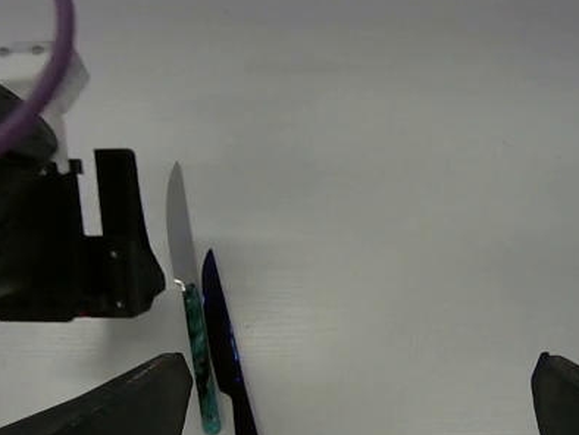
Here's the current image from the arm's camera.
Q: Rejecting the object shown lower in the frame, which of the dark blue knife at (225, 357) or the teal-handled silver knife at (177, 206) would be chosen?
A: the teal-handled silver knife
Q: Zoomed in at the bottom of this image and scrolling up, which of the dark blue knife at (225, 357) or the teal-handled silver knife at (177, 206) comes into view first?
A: the dark blue knife
